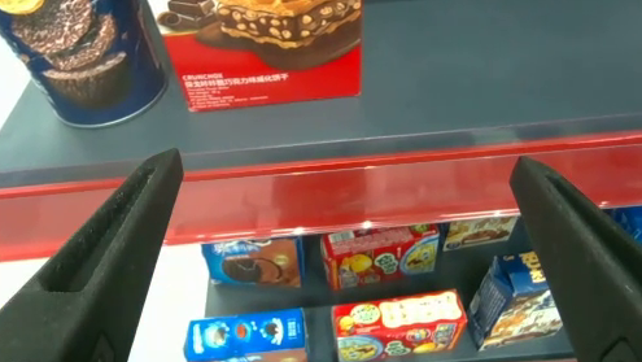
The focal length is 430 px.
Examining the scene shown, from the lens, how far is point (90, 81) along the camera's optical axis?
0.204m

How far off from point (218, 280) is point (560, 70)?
0.456 metres

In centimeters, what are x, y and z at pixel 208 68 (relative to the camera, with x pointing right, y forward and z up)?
(-5.4, 20.4, 5.4)

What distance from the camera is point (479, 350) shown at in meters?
0.496

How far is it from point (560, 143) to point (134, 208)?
7.82 inches

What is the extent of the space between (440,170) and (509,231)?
413mm

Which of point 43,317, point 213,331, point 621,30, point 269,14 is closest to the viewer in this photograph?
point 43,317

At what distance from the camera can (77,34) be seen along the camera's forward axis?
18.8cm

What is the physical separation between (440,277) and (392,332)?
134mm

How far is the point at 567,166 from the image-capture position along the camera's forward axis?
0.703ft

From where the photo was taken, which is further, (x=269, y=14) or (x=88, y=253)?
(x=269, y=14)

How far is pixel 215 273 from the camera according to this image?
0.543 m

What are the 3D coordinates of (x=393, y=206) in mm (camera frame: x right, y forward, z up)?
(37, 216, -13)

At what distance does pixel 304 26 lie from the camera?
19.4 cm

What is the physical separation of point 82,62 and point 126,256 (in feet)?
0.482

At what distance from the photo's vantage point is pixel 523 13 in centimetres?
28.4

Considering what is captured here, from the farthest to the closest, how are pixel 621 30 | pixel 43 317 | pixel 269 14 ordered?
pixel 621 30 > pixel 269 14 > pixel 43 317

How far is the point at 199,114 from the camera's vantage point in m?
0.225

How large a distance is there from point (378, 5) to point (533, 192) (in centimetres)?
22.1

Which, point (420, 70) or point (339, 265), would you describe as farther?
point (339, 265)

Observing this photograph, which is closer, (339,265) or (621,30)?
(621,30)

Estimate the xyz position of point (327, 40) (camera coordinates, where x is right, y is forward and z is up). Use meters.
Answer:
(0.003, 0.202, 0.066)

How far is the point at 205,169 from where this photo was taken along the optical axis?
8.14 inches
